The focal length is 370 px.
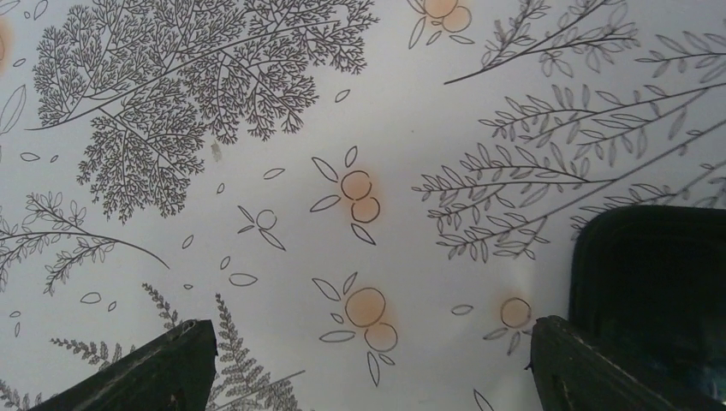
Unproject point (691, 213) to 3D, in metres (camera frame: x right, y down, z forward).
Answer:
(0.081, 0.002, 0.091)

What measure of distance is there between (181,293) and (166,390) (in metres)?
0.054

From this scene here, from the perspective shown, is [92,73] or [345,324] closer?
[345,324]

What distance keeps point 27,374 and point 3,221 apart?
0.189ft

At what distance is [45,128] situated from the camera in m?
0.138

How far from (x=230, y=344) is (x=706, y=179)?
145 millimetres

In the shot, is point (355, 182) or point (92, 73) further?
point (92, 73)

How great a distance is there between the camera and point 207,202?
0.405 ft

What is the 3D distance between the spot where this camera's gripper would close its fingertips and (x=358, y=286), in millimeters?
20

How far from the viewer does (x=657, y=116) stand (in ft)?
0.326

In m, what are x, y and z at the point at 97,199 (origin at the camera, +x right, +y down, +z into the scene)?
(-0.096, -0.002, 0.132)

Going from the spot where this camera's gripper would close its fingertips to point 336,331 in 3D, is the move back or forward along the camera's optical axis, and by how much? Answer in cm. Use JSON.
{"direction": "forward", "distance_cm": 1.8}

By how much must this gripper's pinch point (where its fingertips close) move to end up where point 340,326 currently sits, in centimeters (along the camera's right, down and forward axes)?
(-0.9, 0.3, 1.8)

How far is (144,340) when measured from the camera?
0.412 ft

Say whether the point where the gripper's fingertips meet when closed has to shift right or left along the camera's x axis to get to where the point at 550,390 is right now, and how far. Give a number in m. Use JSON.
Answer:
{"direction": "right", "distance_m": 0.041}

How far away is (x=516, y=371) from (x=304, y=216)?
7.6 cm

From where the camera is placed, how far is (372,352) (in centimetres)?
11.1

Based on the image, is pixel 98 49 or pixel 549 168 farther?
pixel 98 49

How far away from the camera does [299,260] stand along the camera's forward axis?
0.382 ft

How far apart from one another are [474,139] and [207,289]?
0.097m

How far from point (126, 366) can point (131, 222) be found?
76 millimetres

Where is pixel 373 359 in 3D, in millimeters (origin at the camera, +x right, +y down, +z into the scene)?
(3, 46, 110)

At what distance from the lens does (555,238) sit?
10.3cm

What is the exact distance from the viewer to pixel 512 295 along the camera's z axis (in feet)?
0.341

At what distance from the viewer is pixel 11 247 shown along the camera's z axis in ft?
0.454
